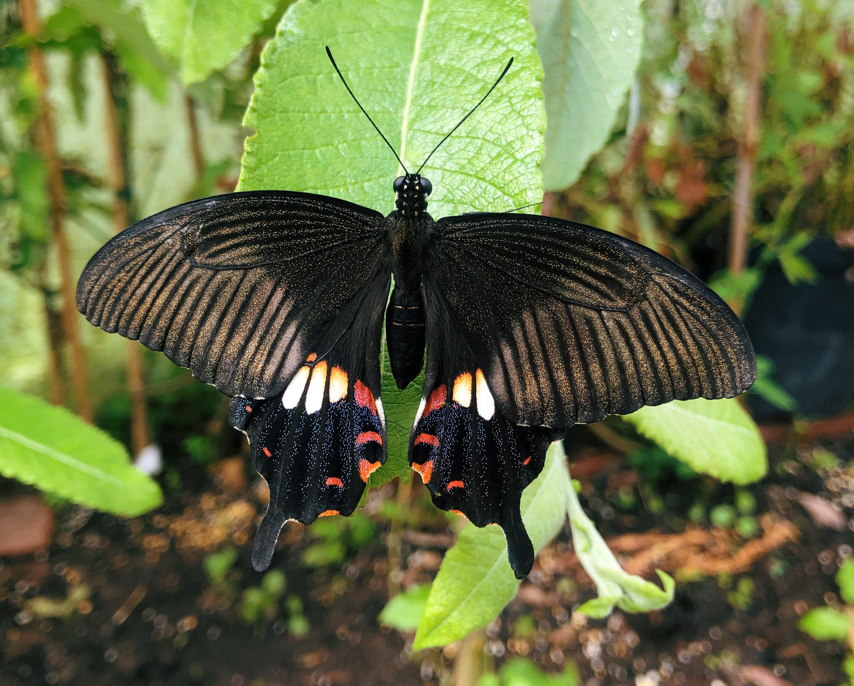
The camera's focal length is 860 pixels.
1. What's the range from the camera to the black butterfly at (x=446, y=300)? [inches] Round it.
about 6 in
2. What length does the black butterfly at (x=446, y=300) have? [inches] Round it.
about 4 in
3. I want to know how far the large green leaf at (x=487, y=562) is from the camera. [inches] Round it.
about 6 in
